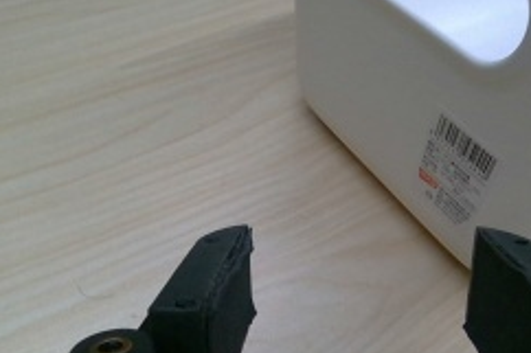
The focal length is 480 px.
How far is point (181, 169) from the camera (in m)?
0.22
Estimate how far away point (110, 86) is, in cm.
25.1
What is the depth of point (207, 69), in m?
0.27
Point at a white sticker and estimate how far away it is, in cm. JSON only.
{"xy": [457, 165], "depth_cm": 15.6}
